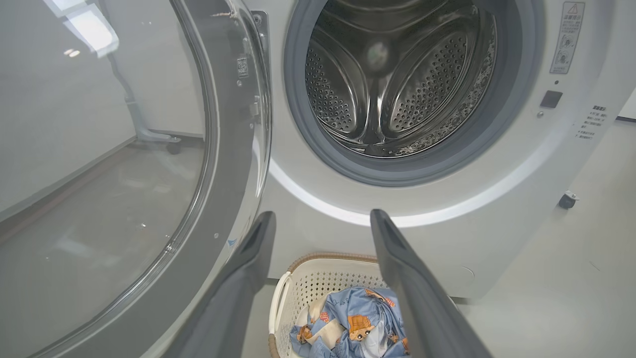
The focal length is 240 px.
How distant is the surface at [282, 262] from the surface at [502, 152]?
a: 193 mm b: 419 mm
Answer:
b
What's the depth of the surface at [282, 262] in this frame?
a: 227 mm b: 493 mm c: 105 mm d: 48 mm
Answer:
b
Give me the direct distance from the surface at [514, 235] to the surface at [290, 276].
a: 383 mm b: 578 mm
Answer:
a
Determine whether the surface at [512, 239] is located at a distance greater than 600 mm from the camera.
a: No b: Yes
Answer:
a
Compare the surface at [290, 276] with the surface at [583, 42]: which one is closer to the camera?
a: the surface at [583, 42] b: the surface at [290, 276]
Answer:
a
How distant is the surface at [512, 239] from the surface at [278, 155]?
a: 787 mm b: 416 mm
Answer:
b
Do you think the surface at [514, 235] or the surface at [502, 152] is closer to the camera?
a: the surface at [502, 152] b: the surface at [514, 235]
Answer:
a
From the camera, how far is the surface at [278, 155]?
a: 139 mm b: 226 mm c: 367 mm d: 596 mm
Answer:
c
